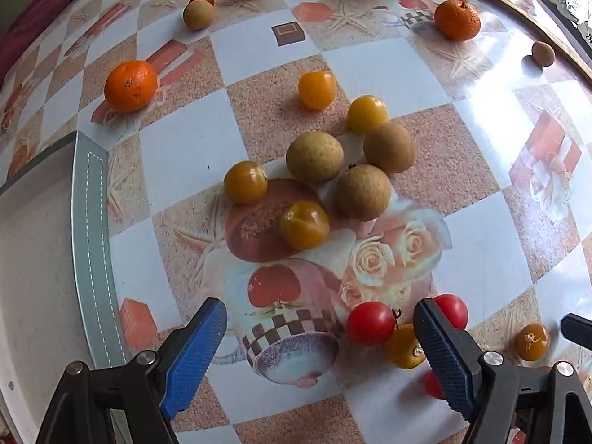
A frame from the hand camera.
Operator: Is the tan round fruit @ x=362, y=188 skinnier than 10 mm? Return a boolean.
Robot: False
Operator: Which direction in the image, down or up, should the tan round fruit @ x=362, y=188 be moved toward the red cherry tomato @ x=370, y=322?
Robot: Down
